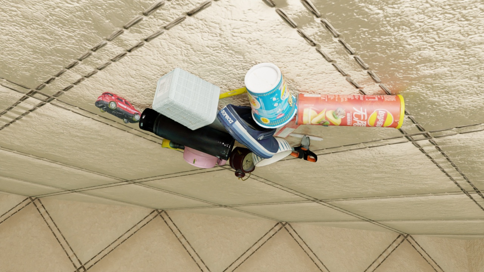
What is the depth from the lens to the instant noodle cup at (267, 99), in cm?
68.5
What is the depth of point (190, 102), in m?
0.69
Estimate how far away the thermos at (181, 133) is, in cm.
90.0
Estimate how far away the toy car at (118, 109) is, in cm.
86.8
